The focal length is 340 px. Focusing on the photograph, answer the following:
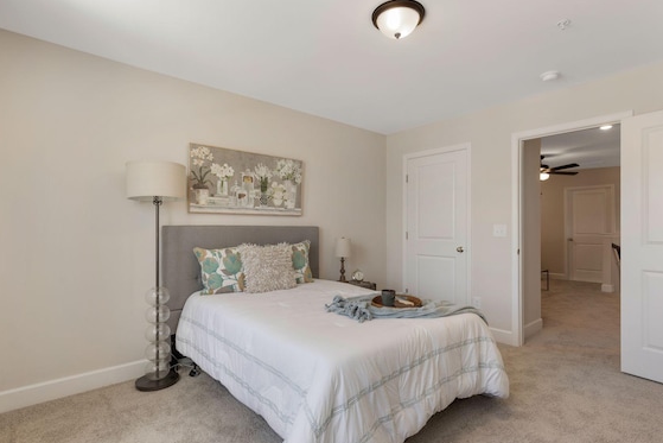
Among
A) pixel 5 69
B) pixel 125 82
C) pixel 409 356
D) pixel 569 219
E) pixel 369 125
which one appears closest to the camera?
pixel 409 356

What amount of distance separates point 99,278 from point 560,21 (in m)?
3.52

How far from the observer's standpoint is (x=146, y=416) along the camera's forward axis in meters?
2.09

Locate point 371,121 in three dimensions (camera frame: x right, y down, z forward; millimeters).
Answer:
(479, -1181, 4123)

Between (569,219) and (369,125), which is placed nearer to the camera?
(369,125)

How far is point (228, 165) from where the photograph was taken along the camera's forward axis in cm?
318

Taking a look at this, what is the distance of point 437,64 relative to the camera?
8.81 feet

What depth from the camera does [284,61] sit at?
2638 mm

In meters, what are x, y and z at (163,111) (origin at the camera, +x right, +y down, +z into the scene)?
(-1.38, -0.90, 2.84)

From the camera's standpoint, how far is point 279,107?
359 cm

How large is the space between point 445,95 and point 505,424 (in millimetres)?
2718

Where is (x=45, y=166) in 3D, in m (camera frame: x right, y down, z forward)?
(-1.94, -0.37, 2.33)

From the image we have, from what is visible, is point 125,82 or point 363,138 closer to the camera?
point 125,82

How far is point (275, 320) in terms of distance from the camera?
198 centimetres

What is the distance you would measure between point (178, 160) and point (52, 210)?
94 centimetres

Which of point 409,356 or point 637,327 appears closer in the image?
point 409,356

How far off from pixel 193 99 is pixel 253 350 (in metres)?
2.25

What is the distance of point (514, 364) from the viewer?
2905 millimetres

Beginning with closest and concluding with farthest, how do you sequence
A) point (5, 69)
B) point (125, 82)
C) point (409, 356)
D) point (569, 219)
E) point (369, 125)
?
point (409, 356)
point (5, 69)
point (125, 82)
point (369, 125)
point (569, 219)

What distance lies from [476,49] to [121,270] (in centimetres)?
306

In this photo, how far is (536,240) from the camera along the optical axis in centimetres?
393

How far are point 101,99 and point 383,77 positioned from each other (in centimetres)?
219

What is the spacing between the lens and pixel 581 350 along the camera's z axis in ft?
10.6
